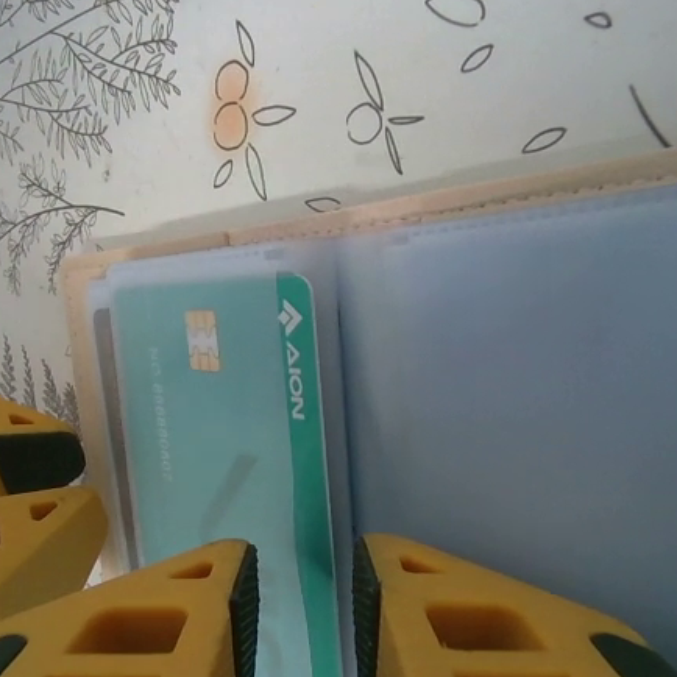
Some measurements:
The teal credit card — how much sideways and how much up or down to line up?
a) left by 1.6 cm, down by 2.2 cm
b) left by 1.6 cm, up by 2.2 cm
=> b
fingertips to the tan cover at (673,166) under 17 cm?
a) No
b) Yes
=> b
how far in front of the tool tip is the teal credit card, along the approach
a) 1.6 cm
b) 2.9 cm
=> b
